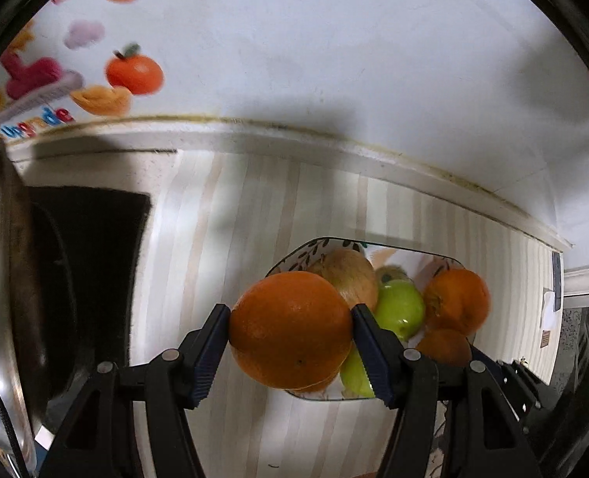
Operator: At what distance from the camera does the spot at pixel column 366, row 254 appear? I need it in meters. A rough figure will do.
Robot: Roughly 0.23 meters.
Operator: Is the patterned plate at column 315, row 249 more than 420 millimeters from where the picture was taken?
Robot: No
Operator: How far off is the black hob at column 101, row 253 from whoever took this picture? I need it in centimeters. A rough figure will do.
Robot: 20 centimeters or so.
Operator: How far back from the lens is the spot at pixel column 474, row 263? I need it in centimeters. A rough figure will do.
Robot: Approximately 27 centimeters.
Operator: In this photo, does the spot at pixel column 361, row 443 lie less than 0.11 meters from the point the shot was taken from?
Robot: No
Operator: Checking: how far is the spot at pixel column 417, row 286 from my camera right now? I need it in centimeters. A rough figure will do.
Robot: It's about 24 centimeters away.
